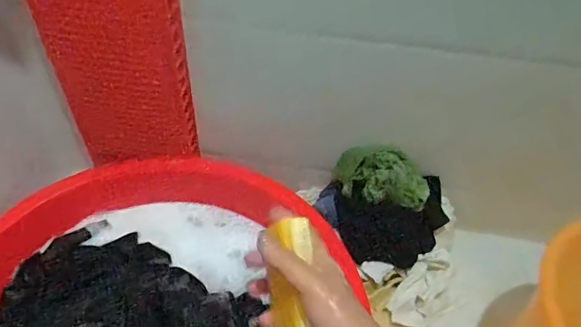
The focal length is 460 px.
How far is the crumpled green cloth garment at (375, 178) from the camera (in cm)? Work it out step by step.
Opposite edges: (333, 171), (429, 189)
Real size ~ 16.9 cm
Size in the image = sqrt((429 - 333)**2 + (189 - 171)**2) = 98 px
Depth = focal length * real size / size in the image = 460 * 16.9 / 98 = 79.3 cm
